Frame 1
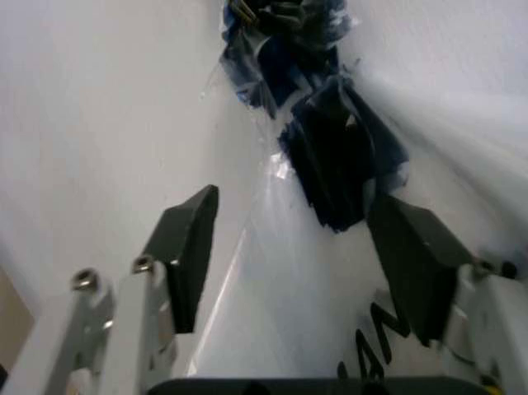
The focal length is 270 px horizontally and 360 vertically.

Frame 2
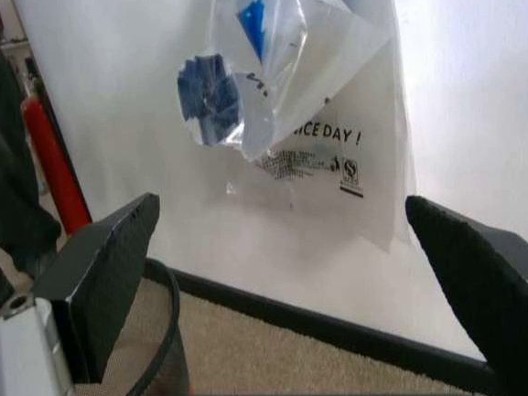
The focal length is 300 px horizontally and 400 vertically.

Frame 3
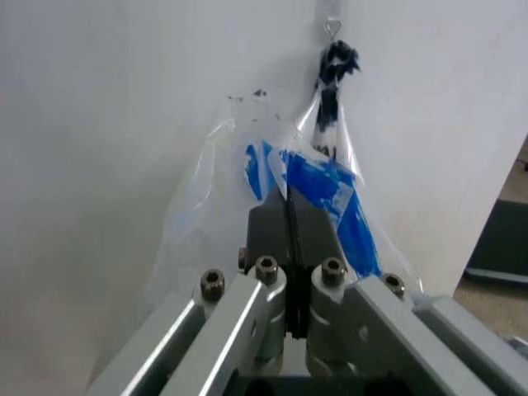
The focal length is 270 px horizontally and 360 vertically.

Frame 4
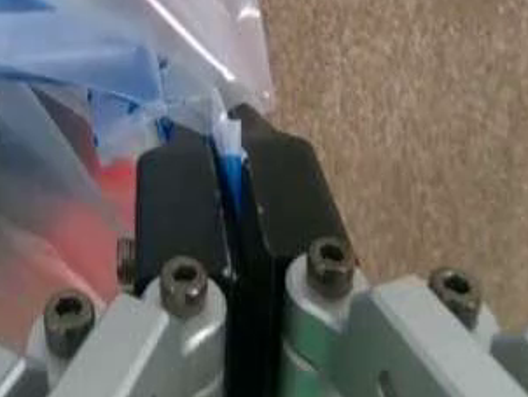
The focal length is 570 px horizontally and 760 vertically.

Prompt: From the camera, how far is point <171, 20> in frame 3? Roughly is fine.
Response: approx. 326 mm

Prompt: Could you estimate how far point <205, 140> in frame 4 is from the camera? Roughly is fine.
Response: approx. 123 mm

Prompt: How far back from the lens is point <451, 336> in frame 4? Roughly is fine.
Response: approx. 79 mm

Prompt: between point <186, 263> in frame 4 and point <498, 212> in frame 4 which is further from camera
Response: point <498, 212> in frame 4

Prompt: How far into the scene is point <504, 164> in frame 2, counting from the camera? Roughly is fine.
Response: approx. 361 mm

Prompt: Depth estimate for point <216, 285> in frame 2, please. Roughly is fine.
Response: approx. 702 mm

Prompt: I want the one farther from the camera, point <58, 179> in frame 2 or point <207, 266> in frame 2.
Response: point <58, 179> in frame 2

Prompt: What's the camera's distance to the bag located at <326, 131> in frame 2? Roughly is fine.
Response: approx. 440 mm

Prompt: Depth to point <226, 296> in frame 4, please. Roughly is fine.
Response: approx. 93 mm

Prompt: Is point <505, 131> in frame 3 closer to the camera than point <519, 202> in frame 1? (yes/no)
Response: no

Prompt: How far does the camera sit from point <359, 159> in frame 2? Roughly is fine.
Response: approx. 436 mm

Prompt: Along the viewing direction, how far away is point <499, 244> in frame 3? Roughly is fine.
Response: approx. 1024 mm

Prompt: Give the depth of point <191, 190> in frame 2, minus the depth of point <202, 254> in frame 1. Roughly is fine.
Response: 539 mm

